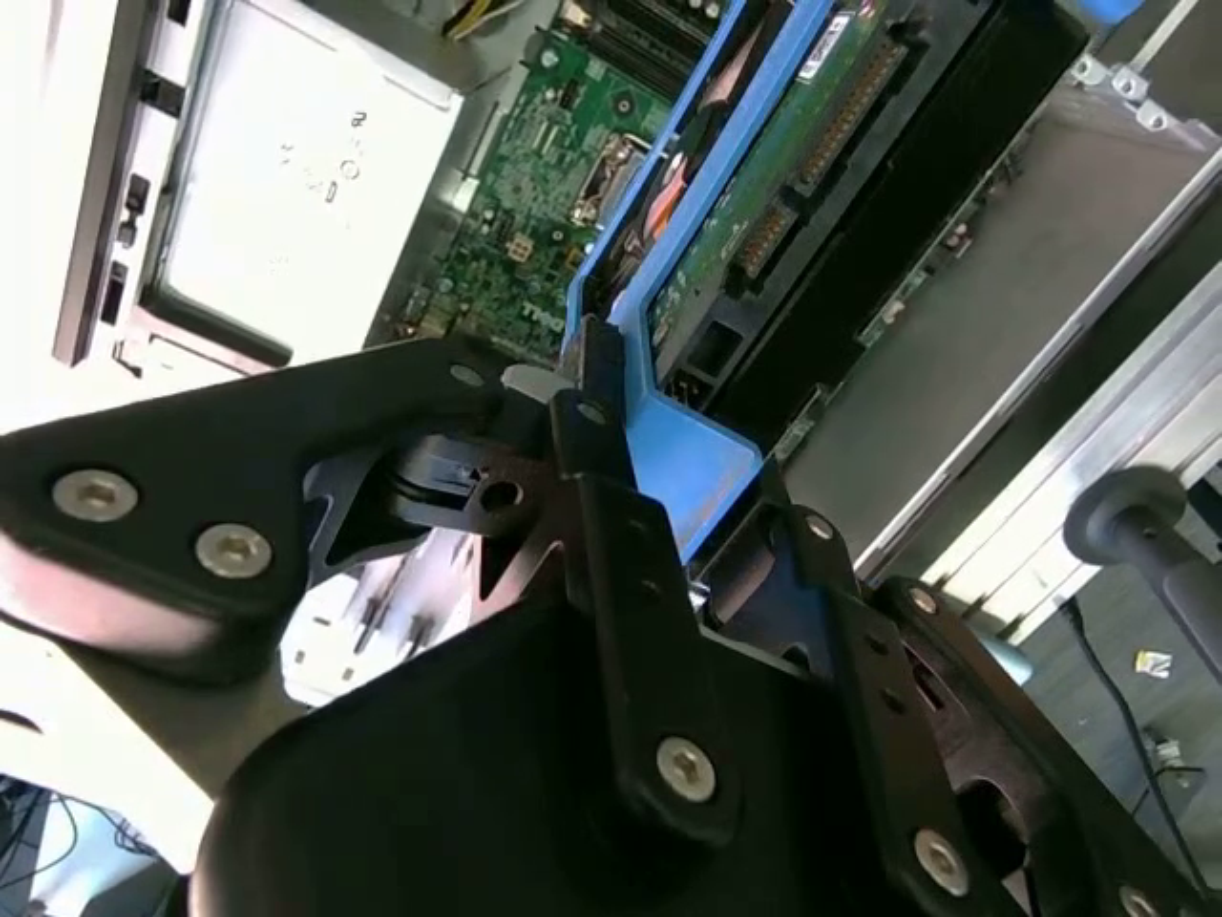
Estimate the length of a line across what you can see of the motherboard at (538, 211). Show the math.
Physical span: about 15.9 cm
Edges: (478, 335), (609, 67)
Apparent span = sqrt((609 - 478)^2 + (335 - 67)^2) = 298 px
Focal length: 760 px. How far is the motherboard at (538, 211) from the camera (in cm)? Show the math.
Distance = focal length * physical span / apparent span = 760 * 15.9 / 298 = 40.6 cm
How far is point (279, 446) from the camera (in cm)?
8.2
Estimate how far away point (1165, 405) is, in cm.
49.0
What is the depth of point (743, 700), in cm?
8.5
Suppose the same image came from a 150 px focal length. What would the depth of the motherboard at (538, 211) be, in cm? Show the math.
Distance = focal length * physical span / apparent span = 150 * 15.9 / 298 = 8.0 cm
